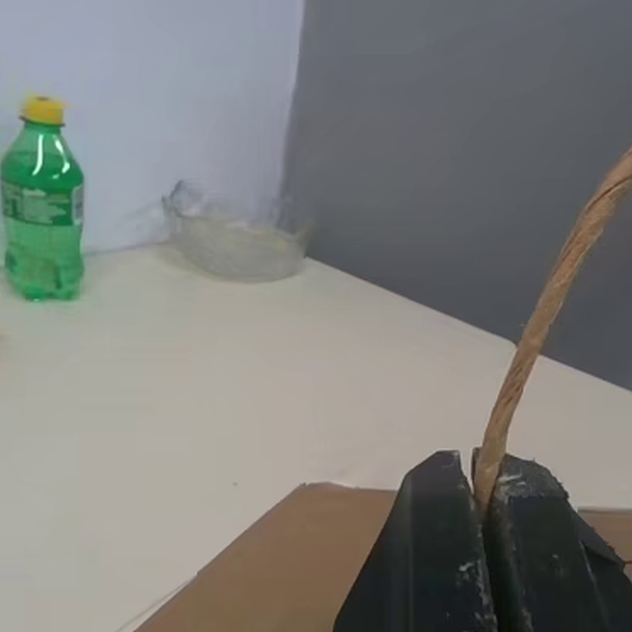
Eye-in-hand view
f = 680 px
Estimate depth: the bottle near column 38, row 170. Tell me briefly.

It's roughly 527 mm from the lens.

